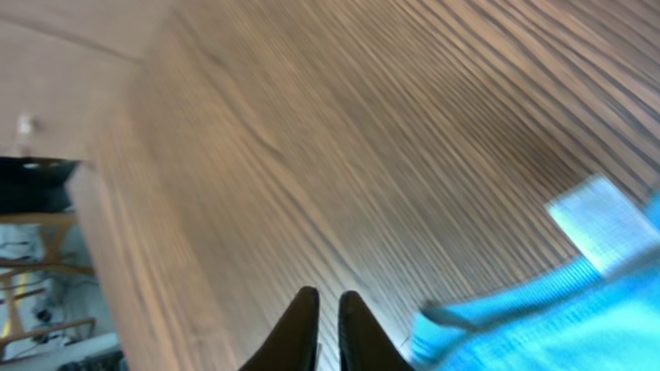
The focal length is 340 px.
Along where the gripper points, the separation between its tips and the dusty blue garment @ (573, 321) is 36 millimetres.
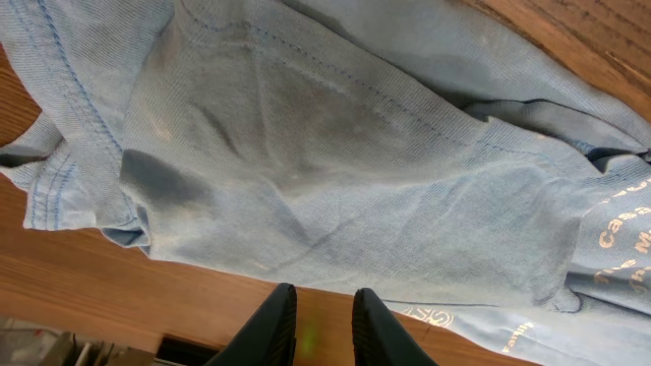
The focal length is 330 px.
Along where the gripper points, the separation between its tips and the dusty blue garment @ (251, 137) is 50 millimetres.
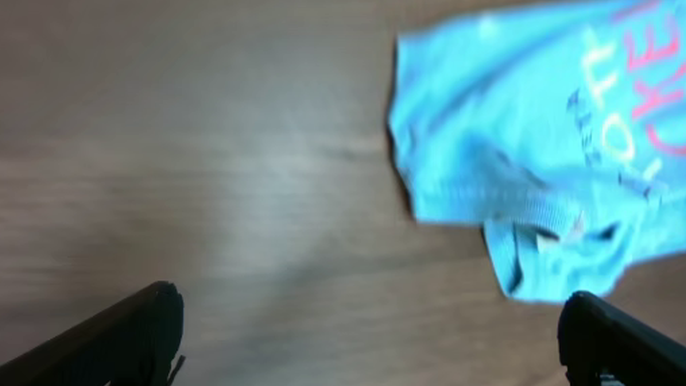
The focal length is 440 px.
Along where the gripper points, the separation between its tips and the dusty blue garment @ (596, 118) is 218 millimetres.
